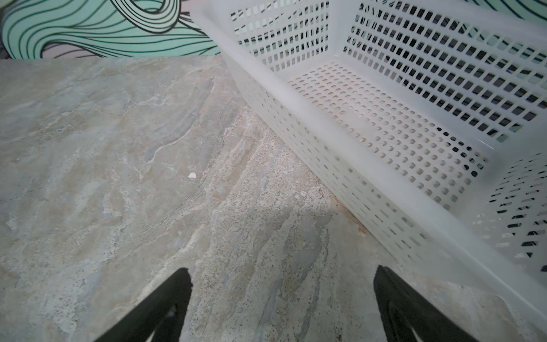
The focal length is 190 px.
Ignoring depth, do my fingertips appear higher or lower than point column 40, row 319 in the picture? higher
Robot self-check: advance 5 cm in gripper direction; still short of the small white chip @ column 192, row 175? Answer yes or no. yes
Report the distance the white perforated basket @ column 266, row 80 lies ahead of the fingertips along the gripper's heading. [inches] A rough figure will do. approximately 4 in
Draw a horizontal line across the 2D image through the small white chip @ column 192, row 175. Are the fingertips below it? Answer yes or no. yes
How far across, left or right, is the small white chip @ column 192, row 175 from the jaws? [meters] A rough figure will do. left 0.09 m
